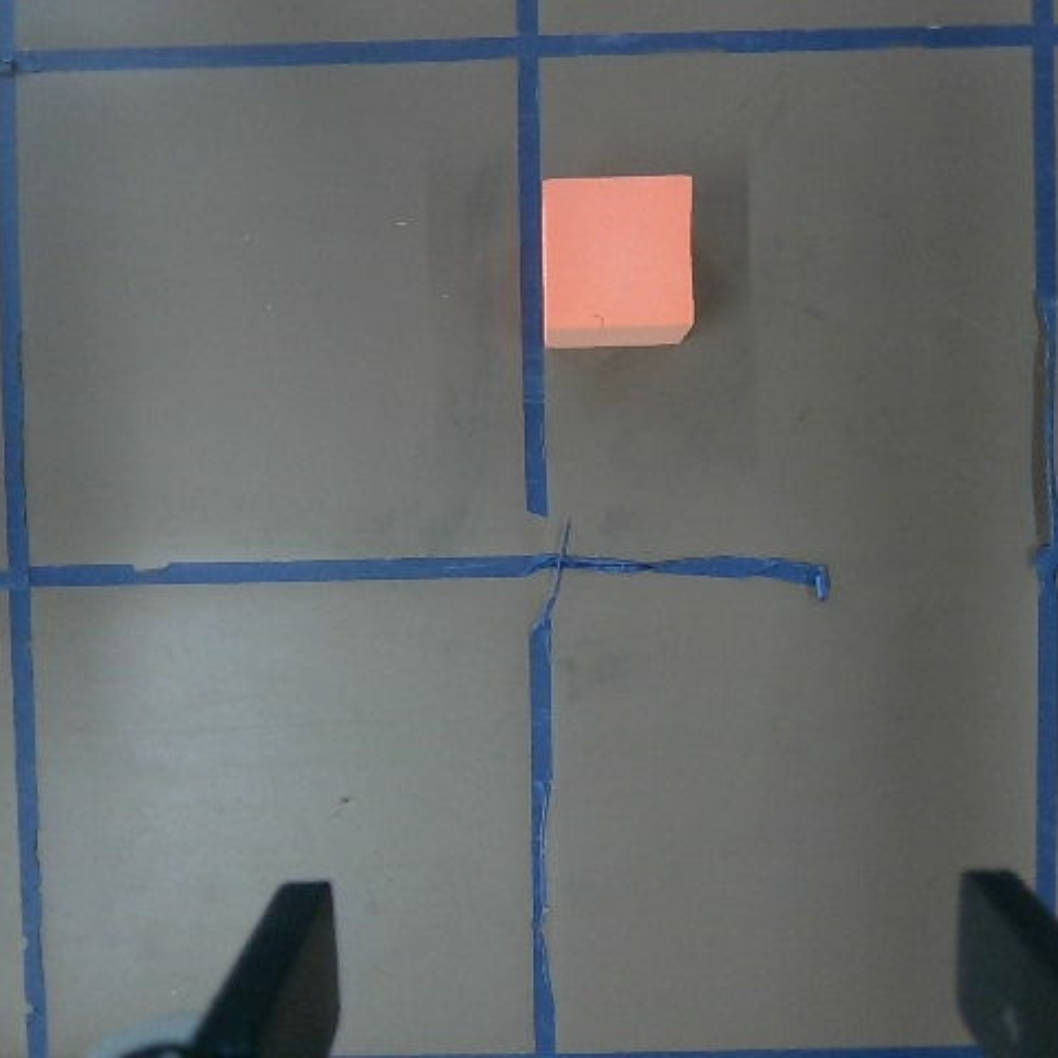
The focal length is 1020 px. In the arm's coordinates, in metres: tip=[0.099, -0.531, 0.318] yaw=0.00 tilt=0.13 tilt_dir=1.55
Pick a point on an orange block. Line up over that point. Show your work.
Orange block: at (620, 258)
Going straight down, the gripper lands at: (596, 672)
Gap right in the picture: about 0.013 m
Gap up in the picture: about 0.175 m
Picture right, in the arm's axes = (cos(yaw), sin(yaw)) = (cos(0.00), sin(0.00)) = (1.000, 0.000)
Picture up, in the arm's axes = (-sin(yaw), cos(yaw)) = (0.000, 1.000)
Move = gap right * picture right + gap up * picture up = 0.013 * (1.000, 0.000) + 0.175 * (0.000, 1.000) = (0.013, 0.175) m
Target = tip + move = (0.099, -0.531) + (0.013, 0.175) = (0.112, -0.356) m
Length of the move = sqrt(0.013^2 + 0.175^2) = 0.175 m
Lined up to begin with (within 0.02 m)? 0.175 >= 0.02, so no
